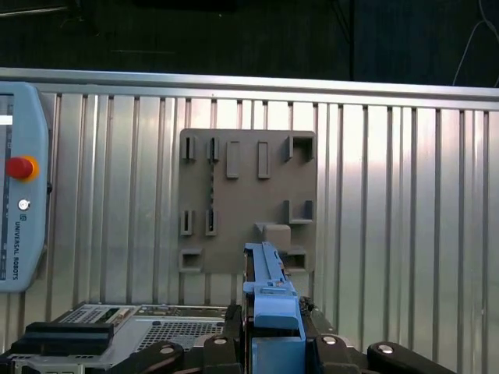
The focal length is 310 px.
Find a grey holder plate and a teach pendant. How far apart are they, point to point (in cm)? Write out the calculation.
Grey holder plate: at (247, 199), depth ~ 46.4 cm
Teach pendant: at (20, 188), depth ~ 41.9 cm
Offset in the image plane ~ 31.1 cm
Depth offset = 46.4 - 41.9 = 4.5 cm
Total distance = sqrt(offset in the image plane**2 + depth offset**2) = sqrt(31.1**2 + 4.5**2) = 31.4 cm
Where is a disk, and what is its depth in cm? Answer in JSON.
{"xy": [269, 300], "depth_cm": 13.1}
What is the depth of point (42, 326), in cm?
33.0
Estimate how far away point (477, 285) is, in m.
0.485
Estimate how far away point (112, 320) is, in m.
0.390
